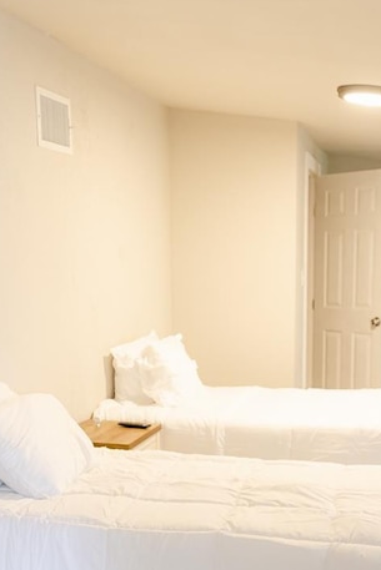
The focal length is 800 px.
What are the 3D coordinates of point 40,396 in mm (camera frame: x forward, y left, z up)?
(3106, 578, -433)

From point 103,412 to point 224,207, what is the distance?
184 cm

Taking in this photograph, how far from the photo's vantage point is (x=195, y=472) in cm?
291

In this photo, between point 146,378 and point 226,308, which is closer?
point 146,378

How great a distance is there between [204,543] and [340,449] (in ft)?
5.12

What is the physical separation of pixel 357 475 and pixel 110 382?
1.83 metres

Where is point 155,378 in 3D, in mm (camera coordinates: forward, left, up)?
(4209, 184, -497)

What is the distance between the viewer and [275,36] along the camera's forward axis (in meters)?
3.21

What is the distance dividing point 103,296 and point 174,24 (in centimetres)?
152

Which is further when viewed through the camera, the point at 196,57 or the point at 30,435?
the point at 196,57

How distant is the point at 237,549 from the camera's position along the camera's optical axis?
2.26 meters

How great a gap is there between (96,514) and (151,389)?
5.71ft

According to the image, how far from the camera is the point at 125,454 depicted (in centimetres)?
319

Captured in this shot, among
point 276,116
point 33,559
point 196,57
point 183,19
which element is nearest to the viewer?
point 33,559

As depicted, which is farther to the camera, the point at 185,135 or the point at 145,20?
the point at 185,135

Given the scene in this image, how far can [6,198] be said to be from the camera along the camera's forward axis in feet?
10.9

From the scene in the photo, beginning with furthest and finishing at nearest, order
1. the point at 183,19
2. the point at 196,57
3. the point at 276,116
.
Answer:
the point at 276,116 > the point at 196,57 > the point at 183,19

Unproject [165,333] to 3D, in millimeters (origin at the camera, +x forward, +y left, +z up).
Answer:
(5284, 163, -327)

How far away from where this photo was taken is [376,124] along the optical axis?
5022mm

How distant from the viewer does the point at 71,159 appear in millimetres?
3921

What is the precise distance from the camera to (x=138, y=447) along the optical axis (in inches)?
143

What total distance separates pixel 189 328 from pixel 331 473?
263cm

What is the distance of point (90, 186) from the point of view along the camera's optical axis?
4.13 m
